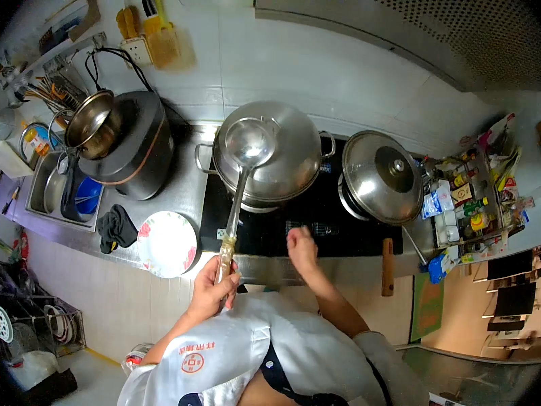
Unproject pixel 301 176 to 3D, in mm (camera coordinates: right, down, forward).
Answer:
(70, -62, 474)

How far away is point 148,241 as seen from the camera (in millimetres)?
566

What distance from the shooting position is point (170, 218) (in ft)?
1.94

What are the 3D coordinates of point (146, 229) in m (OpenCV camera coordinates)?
(-0.397, 0.089, 0.576)

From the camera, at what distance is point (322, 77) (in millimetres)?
621

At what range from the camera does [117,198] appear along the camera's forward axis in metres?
0.60

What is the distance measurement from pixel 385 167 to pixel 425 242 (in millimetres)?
498

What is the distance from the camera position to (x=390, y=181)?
52.3cm

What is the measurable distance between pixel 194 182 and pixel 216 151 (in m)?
0.25

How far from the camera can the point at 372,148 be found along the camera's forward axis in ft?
1.86

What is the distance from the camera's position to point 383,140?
1.944 feet

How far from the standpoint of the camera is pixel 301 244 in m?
0.51

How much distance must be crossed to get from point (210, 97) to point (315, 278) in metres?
0.62

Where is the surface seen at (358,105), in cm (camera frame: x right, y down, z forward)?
(31.9, -35.4, 64.6)

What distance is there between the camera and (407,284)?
129.4cm
